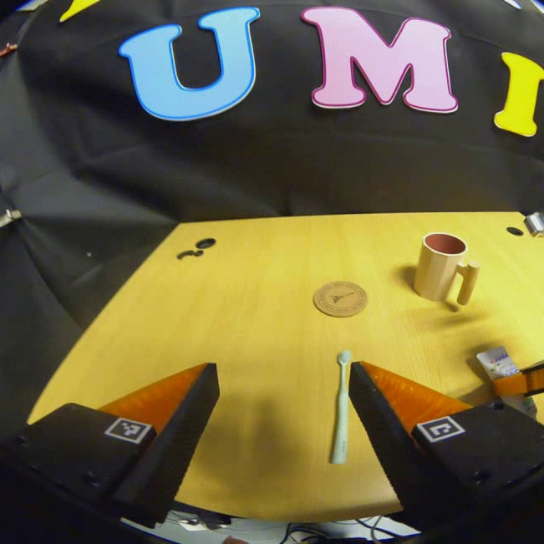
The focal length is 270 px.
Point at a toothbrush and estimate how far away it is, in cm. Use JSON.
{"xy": [341, 406], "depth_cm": 24.5}
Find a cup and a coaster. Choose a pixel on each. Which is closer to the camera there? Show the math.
Cup: pixel (441, 266), depth ≈ 34.6 cm
Coaster: pixel (339, 298), depth ≈ 41.9 cm
Depths: 34.6 < 41.9
Answer: cup
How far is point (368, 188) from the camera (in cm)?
62.6
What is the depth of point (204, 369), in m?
0.133
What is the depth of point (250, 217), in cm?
70.9
